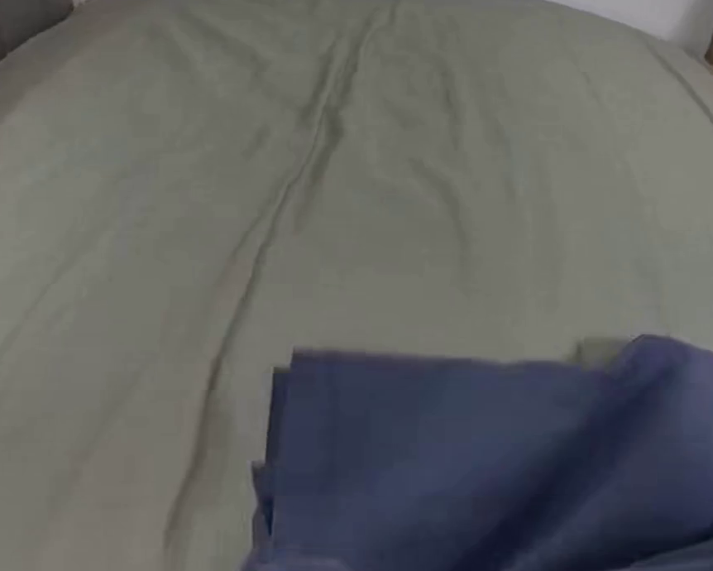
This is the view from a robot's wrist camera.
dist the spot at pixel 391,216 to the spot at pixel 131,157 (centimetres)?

Roughly 20.4 centimetres

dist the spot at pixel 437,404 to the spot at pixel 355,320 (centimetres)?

Roughly 6.0 centimetres

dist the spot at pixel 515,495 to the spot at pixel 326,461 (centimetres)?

Roughly 8.0 centimetres

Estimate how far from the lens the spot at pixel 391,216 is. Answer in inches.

Roughly 11.4 inches

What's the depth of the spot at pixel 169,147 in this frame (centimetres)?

Roughly 33.9 centimetres

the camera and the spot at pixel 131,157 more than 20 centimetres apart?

Yes

